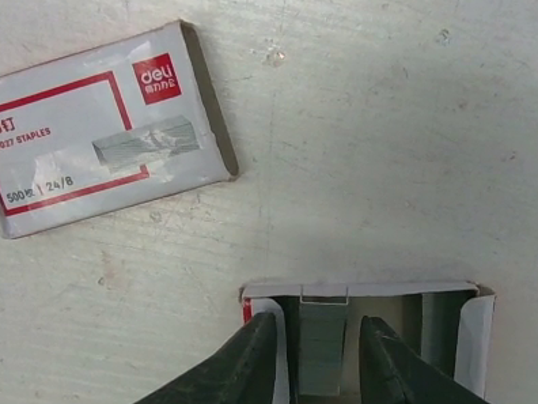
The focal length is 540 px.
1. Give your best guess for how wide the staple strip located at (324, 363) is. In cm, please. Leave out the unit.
1.3
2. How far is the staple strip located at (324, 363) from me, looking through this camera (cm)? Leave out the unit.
15.3
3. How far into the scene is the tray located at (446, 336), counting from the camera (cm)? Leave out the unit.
15.1
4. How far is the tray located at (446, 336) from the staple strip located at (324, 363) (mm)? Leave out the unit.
35
